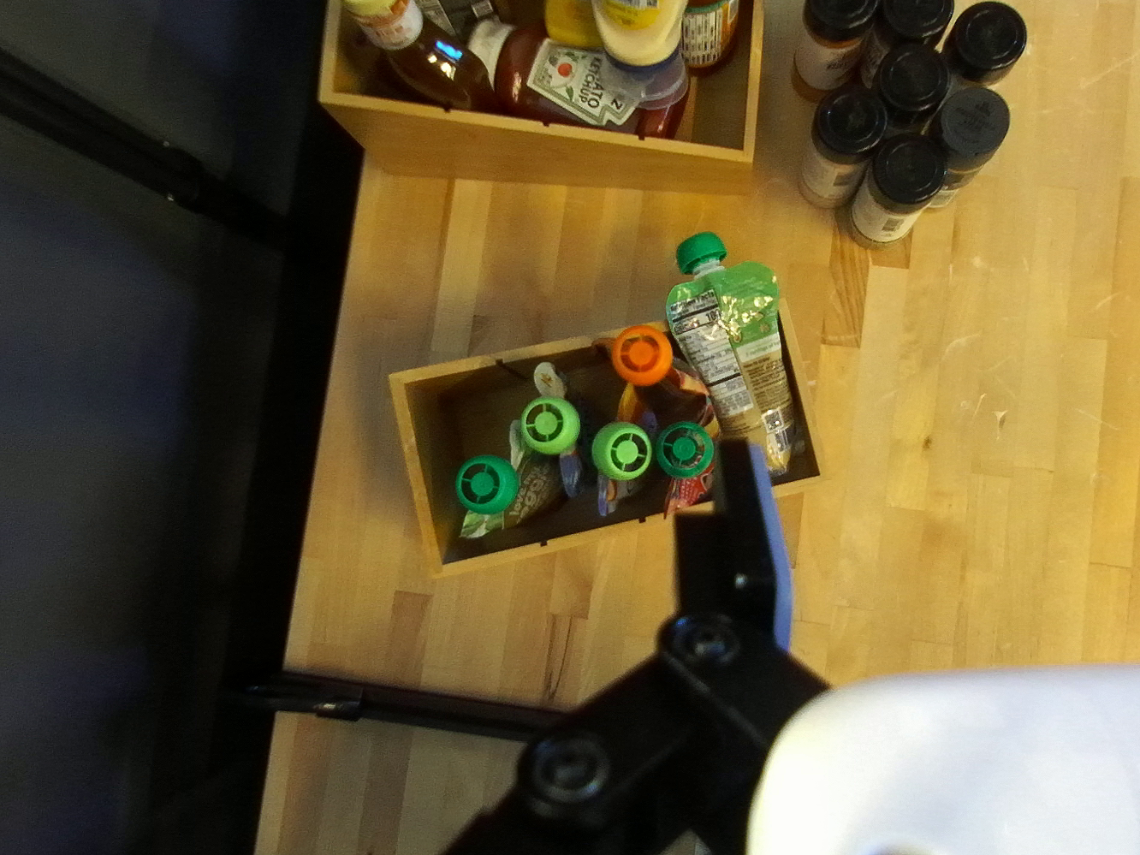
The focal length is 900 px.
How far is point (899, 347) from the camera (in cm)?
63.9
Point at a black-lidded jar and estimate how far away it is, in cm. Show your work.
Position in the image: (849, 118)
Edges: (811, 132), (868, 161)
Size in pixels = sqrt((868 - 811)**2 + (161 - 132)**2) = 64 px
Real size ~ 3.9 cm
Distance = focal length * real size / size in pixels = 900 * 3.9 / 64 = 54.8 cm
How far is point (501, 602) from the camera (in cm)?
64.0
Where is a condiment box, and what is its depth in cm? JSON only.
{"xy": [427, 140], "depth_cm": 60.0}
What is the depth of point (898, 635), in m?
0.62
